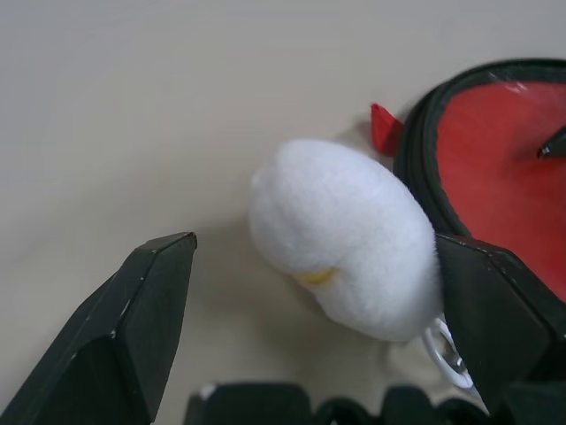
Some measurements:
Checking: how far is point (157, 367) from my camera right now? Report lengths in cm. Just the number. 7.1
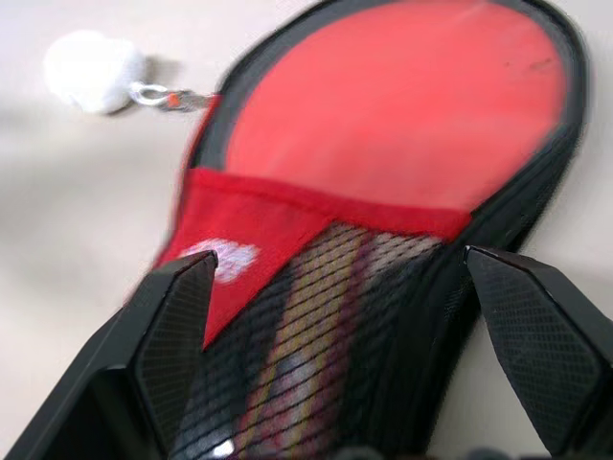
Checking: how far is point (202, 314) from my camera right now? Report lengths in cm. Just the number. 9.0
